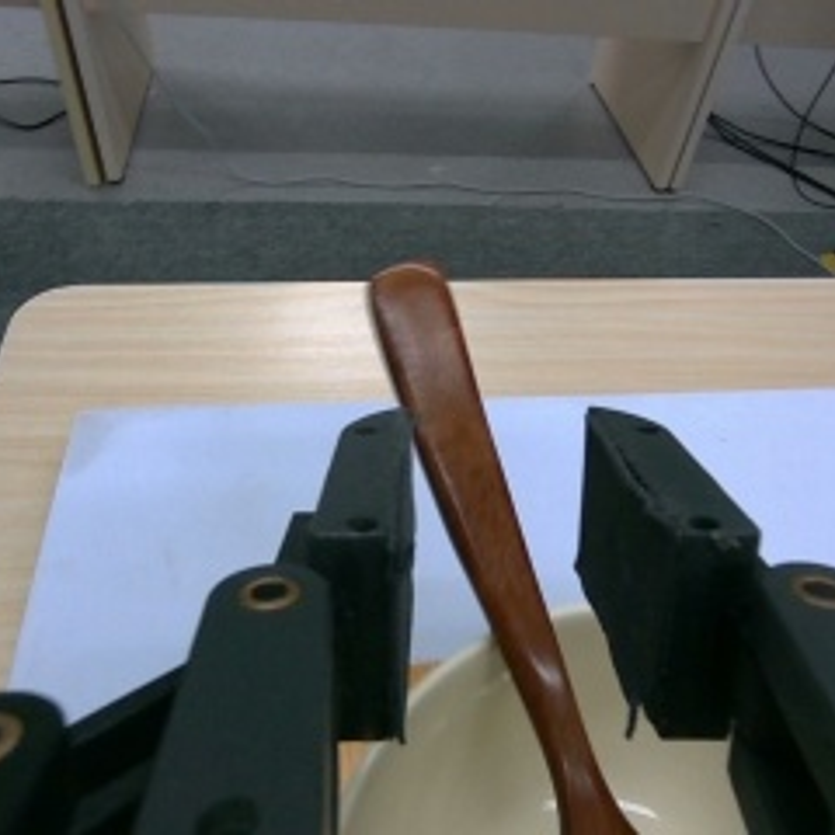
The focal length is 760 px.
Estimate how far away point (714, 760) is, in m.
0.165
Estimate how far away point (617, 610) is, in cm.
9.2
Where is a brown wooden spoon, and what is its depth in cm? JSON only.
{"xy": [415, 314], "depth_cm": 14.3}
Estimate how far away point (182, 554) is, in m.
0.228
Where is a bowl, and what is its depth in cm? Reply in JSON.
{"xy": [460, 781], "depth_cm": 15.3}
